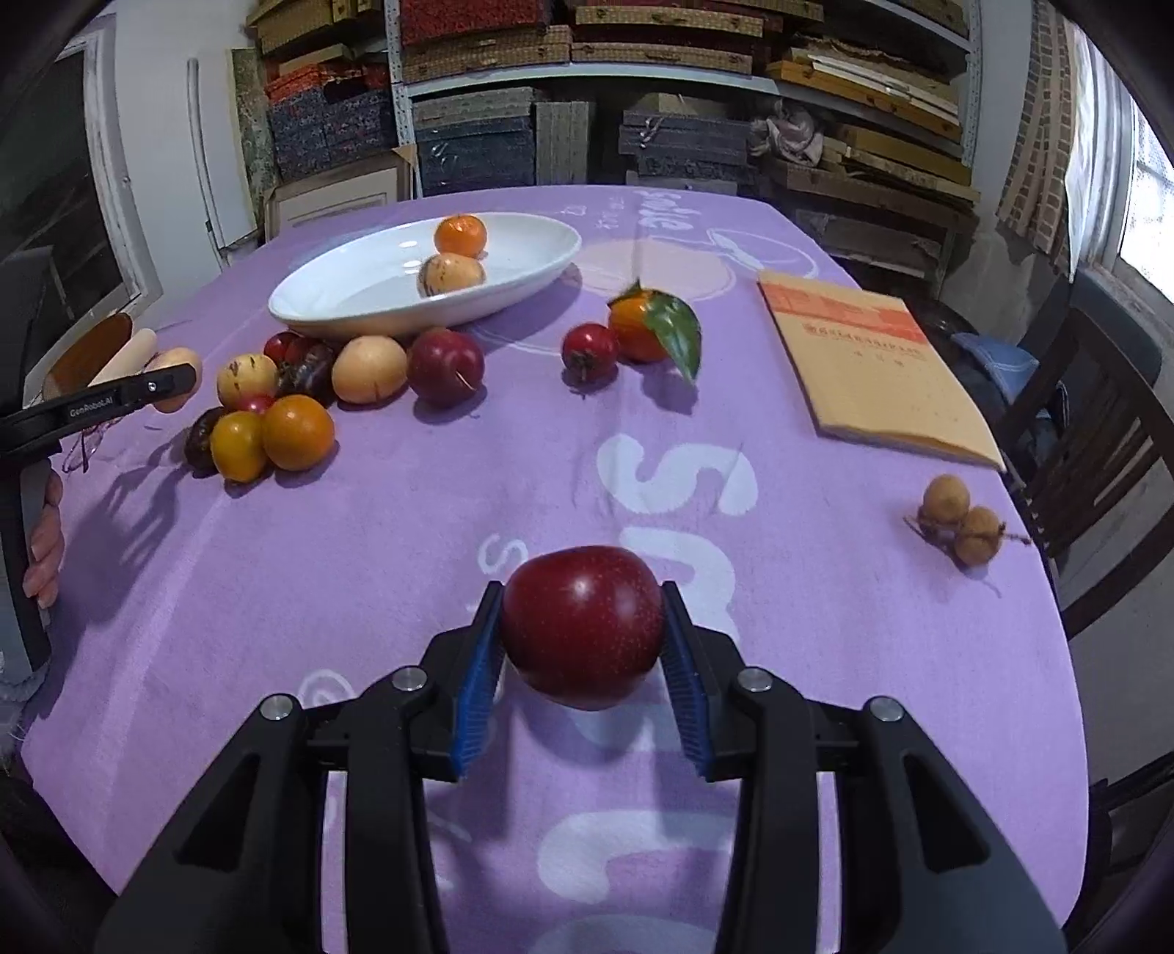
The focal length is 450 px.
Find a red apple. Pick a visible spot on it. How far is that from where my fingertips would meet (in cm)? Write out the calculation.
Where the fingertips would meet: pixel (583, 608), depth ≈ 12.9 cm
Red apple: pixel (582, 623), depth ≈ 9.7 cm
Ahead = object depth - fingertip depth = 9.7 - 12.9 = -3.2 cm
Right of the fingertips ≈ -0.1 cm
Down from the fingertips ≈ -0.6 cm
Distance = √(ahead² + right² + down²) = √((-3.2)² + (-0.1)² + (-0.6)²) = 3.3 cm
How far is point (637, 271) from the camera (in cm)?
36.2
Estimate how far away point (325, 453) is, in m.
0.20
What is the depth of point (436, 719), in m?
0.07
